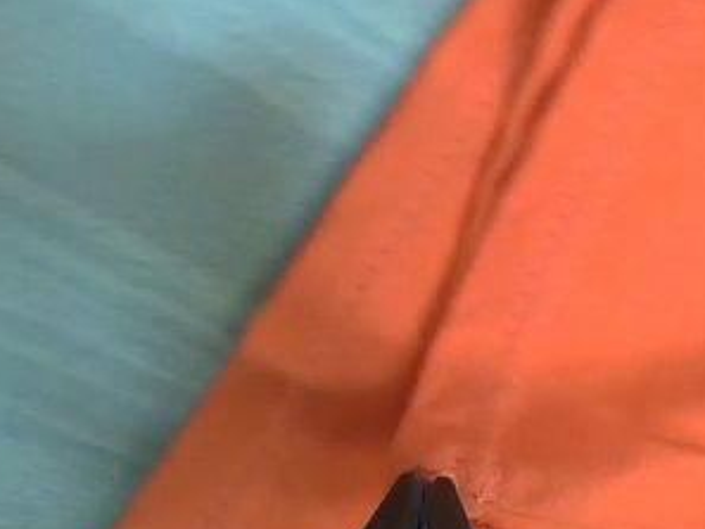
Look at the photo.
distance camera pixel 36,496 about 17.1 cm
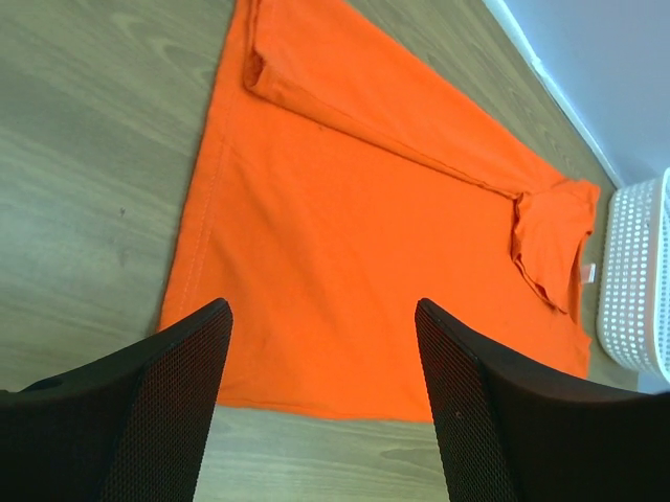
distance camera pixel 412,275 about 38.4 cm
